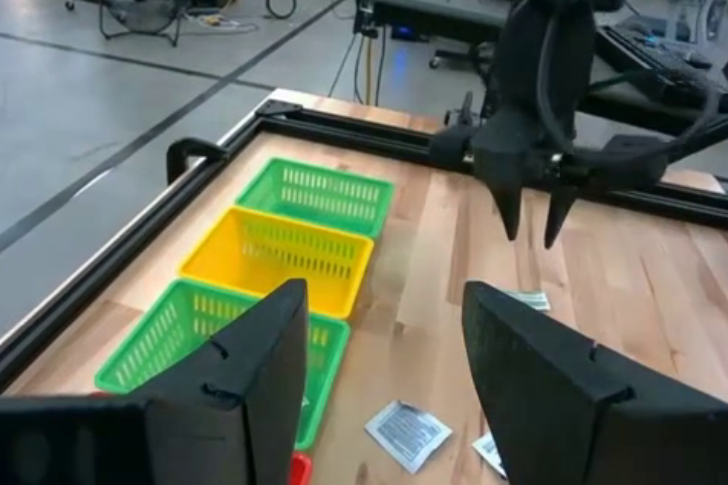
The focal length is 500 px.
How far is the yellow bin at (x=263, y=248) beyond where the jaws currently end, along the gripper axis?
a. 38.2 centimeters b. 25.3 centimeters
Answer: a. 38.2 centimeters
My fingers vs the yellow bin: how far apart, left to right?
a. 9.6 centimeters to the left b. 9.6 centimeters to the right
Answer: a. 9.6 centimeters to the left
